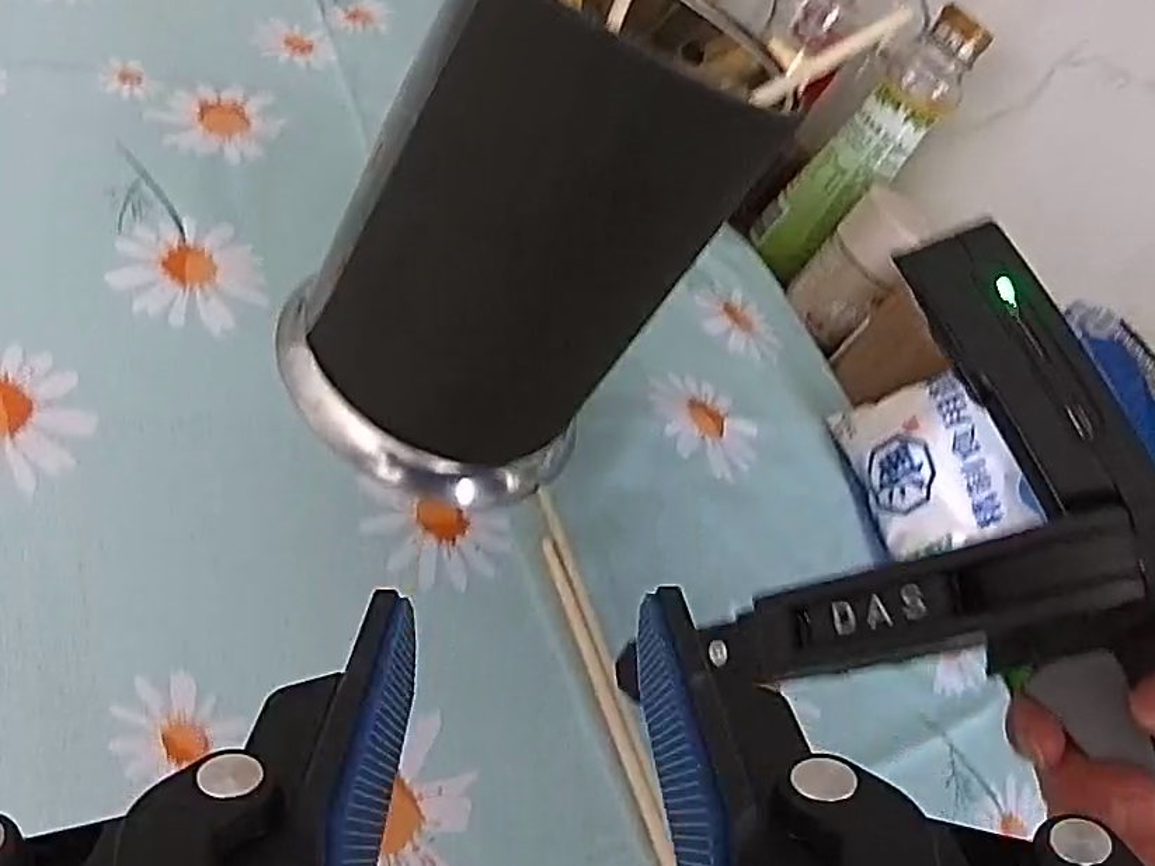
> depth from camera for the chopstick located at 563,573
A. 29.7cm
B. 7.1cm
C. 14.5cm
A.
> For the dark cup, is its width over 20cm?
A. Yes
B. No
B.
